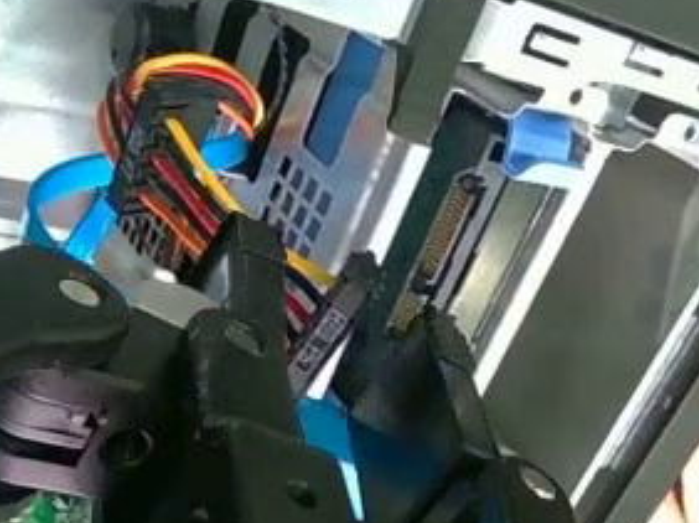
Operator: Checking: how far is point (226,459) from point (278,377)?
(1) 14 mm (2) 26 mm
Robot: (2) 26 mm
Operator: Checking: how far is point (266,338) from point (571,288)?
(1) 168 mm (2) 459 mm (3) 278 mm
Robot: (1) 168 mm
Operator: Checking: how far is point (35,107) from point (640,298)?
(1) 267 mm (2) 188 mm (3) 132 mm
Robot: (2) 188 mm
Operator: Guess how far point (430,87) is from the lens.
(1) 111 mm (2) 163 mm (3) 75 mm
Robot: (2) 163 mm
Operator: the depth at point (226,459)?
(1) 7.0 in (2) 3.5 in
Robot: (2) 3.5 in
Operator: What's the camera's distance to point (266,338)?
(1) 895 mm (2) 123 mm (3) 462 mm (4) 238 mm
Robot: (2) 123 mm
